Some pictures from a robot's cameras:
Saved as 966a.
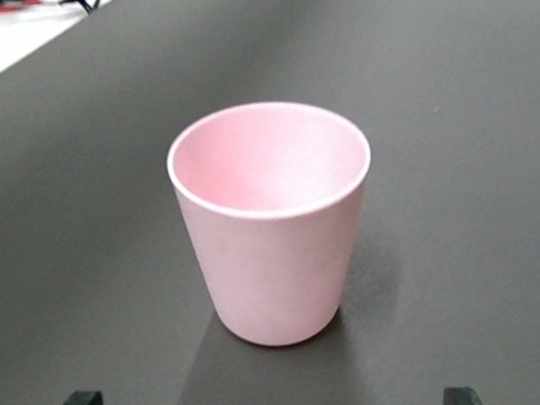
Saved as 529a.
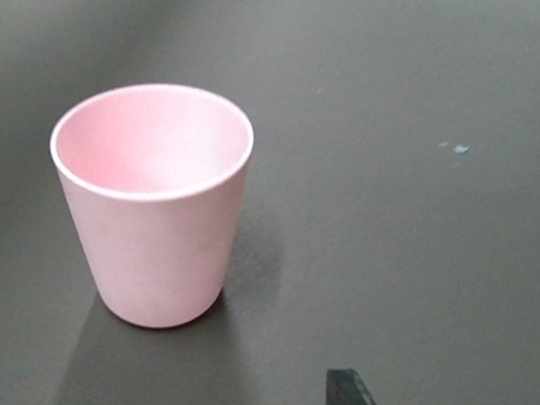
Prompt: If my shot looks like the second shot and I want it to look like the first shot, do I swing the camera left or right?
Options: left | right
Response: left

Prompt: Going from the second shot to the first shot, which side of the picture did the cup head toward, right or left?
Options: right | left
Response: right

